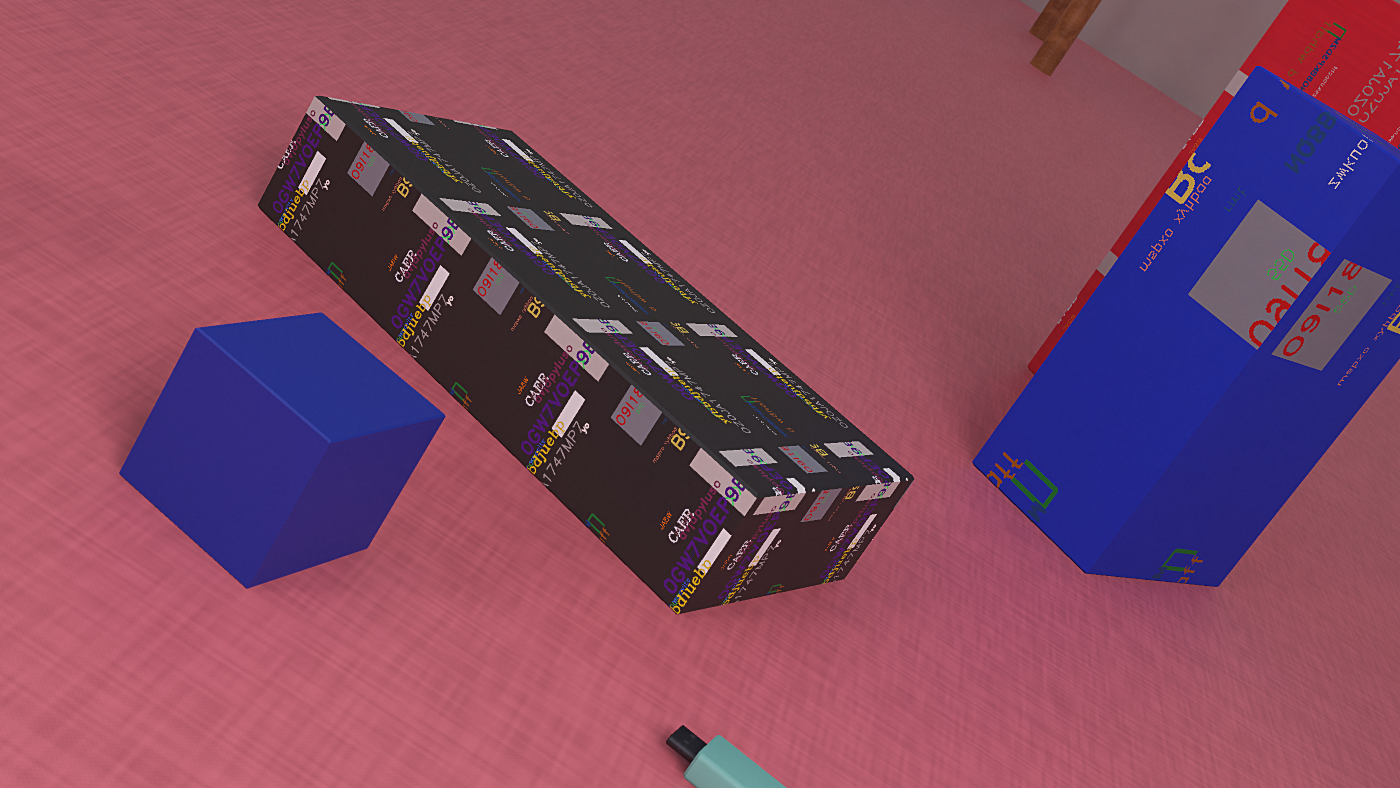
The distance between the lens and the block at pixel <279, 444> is 34.0cm.
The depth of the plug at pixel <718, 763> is 37.3cm.
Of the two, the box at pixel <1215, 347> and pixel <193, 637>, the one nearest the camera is pixel <193, 637>.
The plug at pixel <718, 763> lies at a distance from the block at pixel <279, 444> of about 11.0cm.
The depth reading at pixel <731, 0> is 127.5cm.
